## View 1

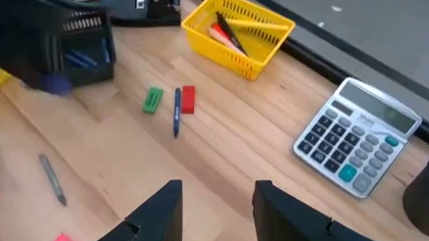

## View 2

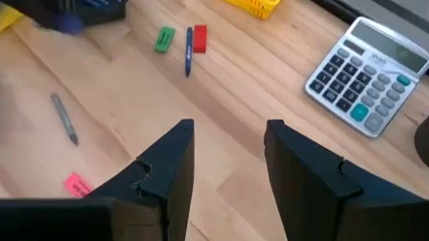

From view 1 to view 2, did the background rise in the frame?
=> yes
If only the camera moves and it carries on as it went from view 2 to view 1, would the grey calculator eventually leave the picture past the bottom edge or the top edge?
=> the bottom edge
